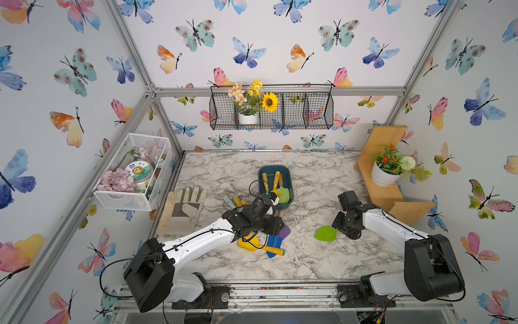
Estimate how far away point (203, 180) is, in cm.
110.4
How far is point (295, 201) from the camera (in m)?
1.017
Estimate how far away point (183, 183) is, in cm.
108.9
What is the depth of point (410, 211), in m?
0.788
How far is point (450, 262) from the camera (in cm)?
43.7
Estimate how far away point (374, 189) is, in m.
0.983
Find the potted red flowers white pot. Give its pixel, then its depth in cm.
(389, 164), 88.3 cm
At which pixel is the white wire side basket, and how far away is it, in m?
(135, 176), 0.652 m
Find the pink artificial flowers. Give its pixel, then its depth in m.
(125, 184), 0.612 m
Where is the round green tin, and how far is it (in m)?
(140, 171), 0.668 m
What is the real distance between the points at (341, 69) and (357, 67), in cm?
7.2
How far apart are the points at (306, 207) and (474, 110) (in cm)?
69.4
